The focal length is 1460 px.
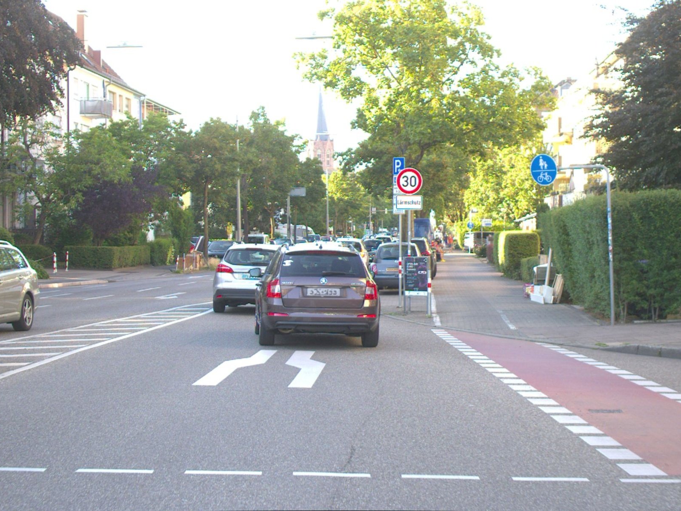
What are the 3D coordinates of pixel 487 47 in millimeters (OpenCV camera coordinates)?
(4556, -6416, 45330)

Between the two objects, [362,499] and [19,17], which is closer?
[362,499]

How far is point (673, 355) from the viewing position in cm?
2089

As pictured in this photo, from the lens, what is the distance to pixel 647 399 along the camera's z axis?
49.0ft

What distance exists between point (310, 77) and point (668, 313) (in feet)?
82.0

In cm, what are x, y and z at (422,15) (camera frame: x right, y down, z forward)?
(257, -749, 4592)

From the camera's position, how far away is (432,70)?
44.0m

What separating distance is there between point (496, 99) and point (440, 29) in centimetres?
451

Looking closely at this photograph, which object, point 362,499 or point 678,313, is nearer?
point 362,499

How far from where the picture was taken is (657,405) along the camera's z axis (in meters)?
14.5

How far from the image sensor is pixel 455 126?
4360 centimetres

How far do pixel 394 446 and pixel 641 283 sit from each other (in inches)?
657

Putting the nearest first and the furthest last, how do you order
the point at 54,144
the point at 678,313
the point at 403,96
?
the point at 678,313
the point at 403,96
the point at 54,144

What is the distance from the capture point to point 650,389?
1609 centimetres

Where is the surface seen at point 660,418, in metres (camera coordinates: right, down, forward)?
(2.92, 1.48, 13.33)

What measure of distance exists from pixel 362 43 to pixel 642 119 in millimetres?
12384

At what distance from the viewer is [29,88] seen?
45006mm

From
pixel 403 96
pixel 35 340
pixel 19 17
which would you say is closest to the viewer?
pixel 35 340

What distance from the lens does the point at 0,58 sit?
41.5 m

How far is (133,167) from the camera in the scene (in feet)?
245

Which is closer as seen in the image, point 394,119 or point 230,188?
point 394,119

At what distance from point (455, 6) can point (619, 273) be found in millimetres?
23042

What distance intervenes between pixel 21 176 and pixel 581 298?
4176 cm
